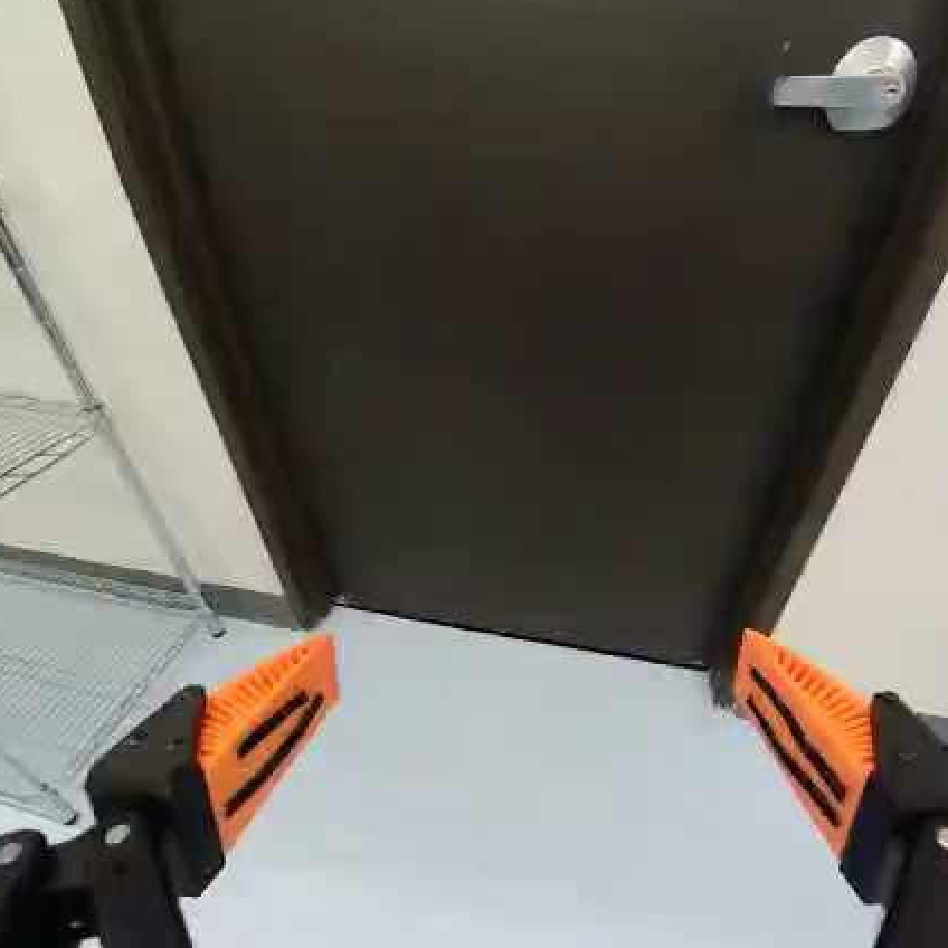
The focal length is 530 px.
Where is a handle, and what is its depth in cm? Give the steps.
Pixel: (861, 83)
Edges: (836, 66), (865, 131)
Size in the image = √((865 - 836)² + (131 - 66)²) = 71 px
Real size ≈ 7.2 cm
Distance = focal length × real size / size in the image = 530 × 7.2 / 71 = 53.7 cm
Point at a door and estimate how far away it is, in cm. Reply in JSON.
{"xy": [506, 302], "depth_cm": 77.0}
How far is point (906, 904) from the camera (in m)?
0.092
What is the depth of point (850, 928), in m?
0.845
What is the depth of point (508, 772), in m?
1.015
